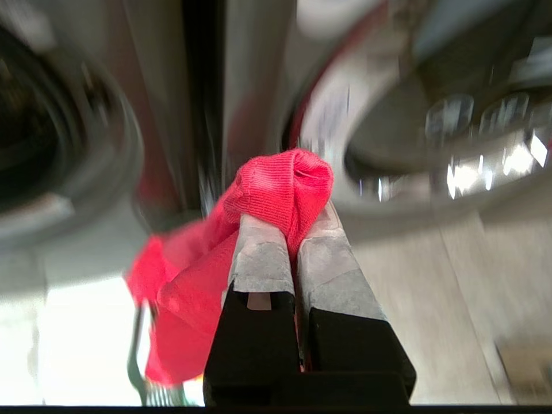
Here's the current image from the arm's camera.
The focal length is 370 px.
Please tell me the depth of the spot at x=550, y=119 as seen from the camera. ~572 millimeters
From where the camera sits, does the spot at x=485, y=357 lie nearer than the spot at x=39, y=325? nope
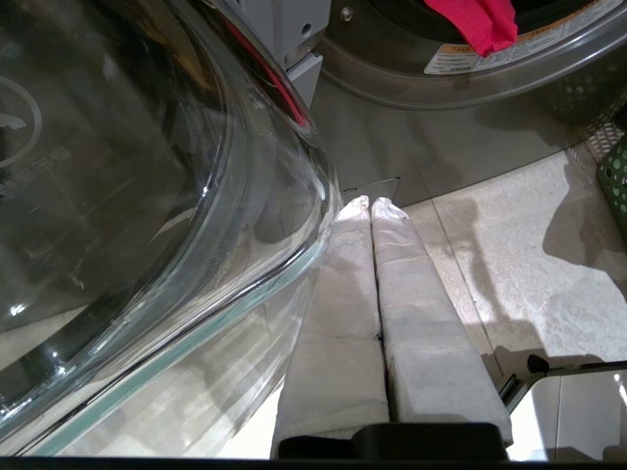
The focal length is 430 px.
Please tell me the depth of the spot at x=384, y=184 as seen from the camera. ~659 millimeters
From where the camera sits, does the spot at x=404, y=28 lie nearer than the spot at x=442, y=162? yep
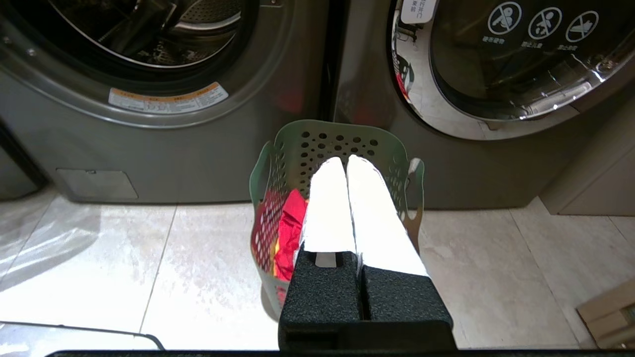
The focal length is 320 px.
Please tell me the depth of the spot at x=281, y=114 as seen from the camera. ~732 millimeters
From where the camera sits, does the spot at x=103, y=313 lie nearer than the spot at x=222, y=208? yep
